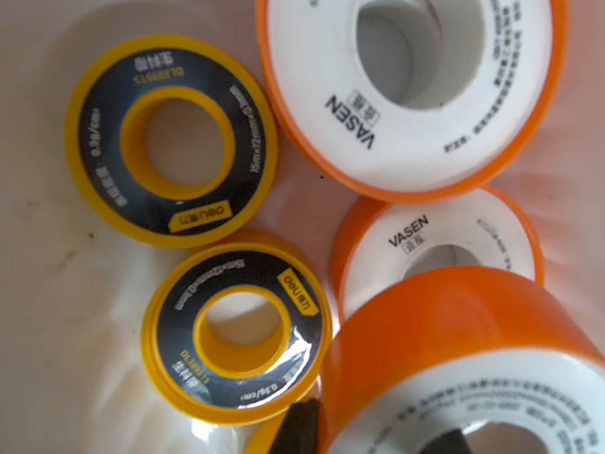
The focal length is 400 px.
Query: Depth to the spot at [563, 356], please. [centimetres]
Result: 6.8cm
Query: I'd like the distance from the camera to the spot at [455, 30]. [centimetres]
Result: 9.0cm
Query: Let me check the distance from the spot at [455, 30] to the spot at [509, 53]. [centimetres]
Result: 1.4cm
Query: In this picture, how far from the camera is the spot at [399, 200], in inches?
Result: 3.7in
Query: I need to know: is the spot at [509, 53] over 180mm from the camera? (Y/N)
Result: N
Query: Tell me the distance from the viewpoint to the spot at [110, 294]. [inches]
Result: 5.8in
